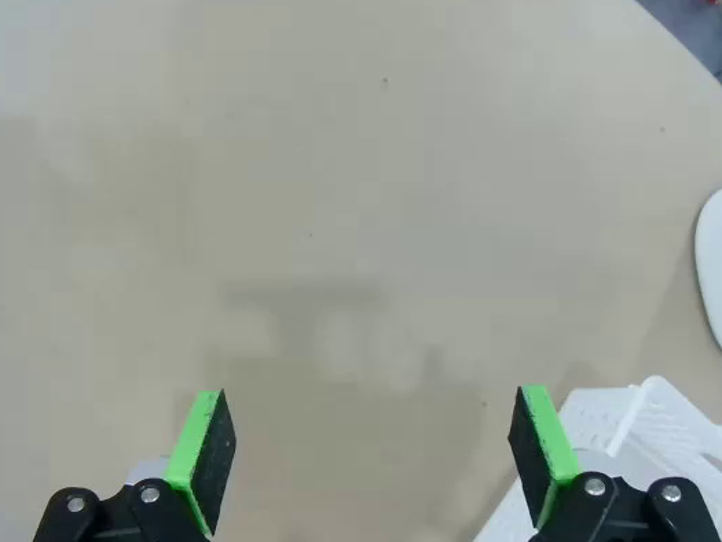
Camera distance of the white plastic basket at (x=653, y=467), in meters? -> Its depth is about 0.262 m.
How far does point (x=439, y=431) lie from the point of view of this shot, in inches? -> It's 9.9 in away.
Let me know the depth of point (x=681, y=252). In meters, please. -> It's about 0.286 m away.
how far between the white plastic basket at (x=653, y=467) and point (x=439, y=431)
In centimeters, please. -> They're about 15.0 cm apart.
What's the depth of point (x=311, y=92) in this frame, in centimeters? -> Somewhere near 26.0 cm.
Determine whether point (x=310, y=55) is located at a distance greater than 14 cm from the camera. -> yes
